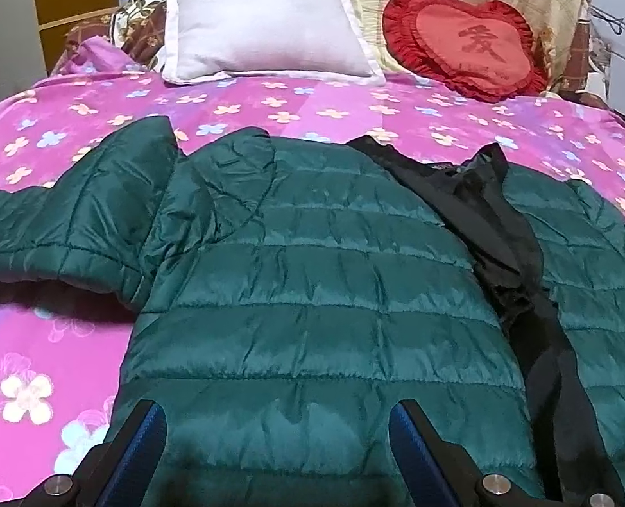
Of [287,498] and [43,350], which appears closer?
[287,498]

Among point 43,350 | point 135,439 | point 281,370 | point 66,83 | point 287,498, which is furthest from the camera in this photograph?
point 66,83

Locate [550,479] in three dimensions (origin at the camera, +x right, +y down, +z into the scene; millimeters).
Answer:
(111, 96, 132)

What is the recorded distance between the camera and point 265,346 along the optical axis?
186 millimetres

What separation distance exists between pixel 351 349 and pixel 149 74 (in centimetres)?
73.5

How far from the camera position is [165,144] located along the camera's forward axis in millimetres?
258

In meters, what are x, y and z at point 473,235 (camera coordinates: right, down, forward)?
(0.121, -0.016, 0.280)

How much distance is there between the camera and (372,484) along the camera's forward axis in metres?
0.139

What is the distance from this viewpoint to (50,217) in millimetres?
191

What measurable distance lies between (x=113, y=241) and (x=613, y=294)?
368 mm

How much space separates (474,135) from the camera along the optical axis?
530 millimetres

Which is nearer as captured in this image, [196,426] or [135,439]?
[135,439]

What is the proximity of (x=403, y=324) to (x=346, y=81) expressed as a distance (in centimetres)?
60.3

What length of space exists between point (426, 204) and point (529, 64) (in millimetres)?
876

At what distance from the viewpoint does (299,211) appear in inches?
11.05

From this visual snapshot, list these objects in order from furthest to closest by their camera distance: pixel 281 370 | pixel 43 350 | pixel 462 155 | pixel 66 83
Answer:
pixel 66 83 → pixel 462 155 → pixel 43 350 → pixel 281 370

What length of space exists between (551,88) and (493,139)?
581 mm

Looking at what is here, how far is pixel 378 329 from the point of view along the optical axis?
20.3 cm

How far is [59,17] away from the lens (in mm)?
930

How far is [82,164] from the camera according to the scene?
0.742 feet

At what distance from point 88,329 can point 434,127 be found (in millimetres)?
501

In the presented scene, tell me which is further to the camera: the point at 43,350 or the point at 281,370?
the point at 43,350

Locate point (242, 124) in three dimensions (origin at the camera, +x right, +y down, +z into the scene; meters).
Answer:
(-0.085, -0.164, 0.475)
